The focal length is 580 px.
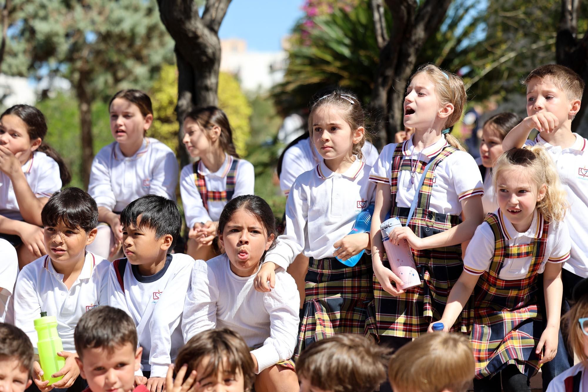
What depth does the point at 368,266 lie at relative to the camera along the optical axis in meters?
3.16

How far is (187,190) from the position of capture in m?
4.10

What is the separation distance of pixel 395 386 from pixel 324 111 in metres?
1.55

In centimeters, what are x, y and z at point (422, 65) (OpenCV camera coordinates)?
(69, -70, 313)

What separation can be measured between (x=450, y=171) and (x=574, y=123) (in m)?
2.41

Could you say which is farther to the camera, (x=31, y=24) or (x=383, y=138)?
(x=31, y=24)

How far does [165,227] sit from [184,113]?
1.93 metres

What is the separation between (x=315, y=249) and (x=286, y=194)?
0.94 metres

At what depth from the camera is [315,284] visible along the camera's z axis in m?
3.17

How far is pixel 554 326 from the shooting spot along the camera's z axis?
2674 mm

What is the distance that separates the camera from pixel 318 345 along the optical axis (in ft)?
7.15

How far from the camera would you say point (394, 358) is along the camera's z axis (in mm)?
2213

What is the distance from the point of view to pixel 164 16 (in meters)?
4.55

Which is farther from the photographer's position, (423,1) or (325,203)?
(423,1)

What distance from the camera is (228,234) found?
9.60 ft

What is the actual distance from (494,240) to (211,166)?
2.12 meters

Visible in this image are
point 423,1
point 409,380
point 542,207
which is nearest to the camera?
point 409,380

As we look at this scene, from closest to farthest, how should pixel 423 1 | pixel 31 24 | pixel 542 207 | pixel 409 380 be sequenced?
pixel 409 380 → pixel 542 207 → pixel 423 1 → pixel 31 24

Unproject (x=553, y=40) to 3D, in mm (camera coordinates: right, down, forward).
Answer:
(3153, -1890, 7102)

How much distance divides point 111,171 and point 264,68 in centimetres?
6015

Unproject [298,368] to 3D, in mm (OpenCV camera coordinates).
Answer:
(16, 658, 2225)

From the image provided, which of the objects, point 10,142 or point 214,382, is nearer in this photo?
point 214,382

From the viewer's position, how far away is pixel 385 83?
5082 mm
